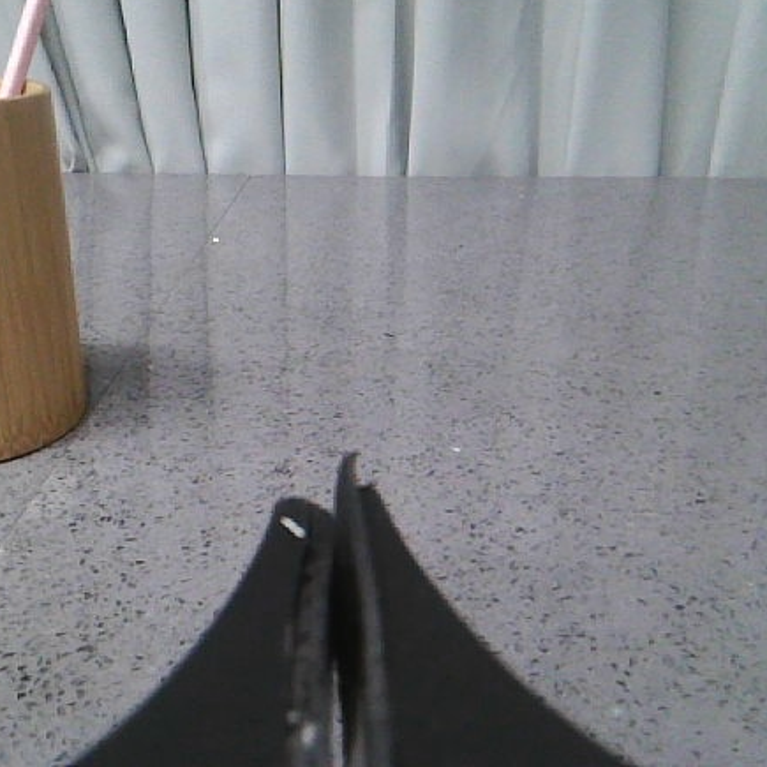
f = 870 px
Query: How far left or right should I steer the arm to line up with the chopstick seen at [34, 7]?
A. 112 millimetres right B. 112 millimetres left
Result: B.
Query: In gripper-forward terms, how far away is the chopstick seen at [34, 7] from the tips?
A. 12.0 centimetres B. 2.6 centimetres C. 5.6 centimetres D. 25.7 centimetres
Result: D.
